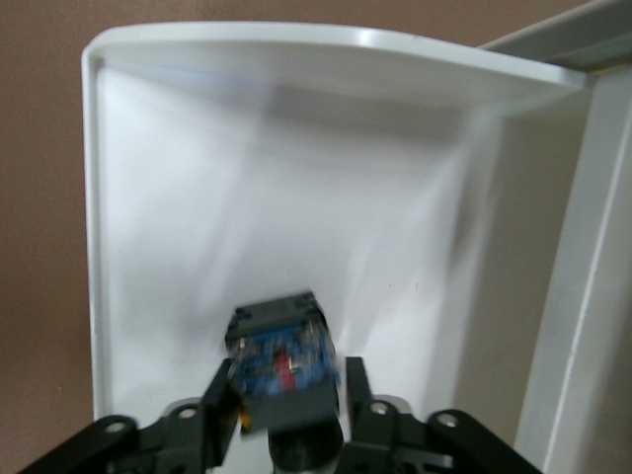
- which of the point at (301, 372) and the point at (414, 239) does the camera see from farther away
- the point at (414, 239)
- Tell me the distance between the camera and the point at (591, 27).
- 10.8 centimeters
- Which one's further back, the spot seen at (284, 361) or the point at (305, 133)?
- the point at (305, 133)
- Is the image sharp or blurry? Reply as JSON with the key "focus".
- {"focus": "blurry"}
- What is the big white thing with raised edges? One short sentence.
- It looks like a white plastic bin or tray.
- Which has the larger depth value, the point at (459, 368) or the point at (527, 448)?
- the point at (459, 368)
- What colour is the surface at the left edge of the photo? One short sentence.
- The surface at the left edge is plain brown.
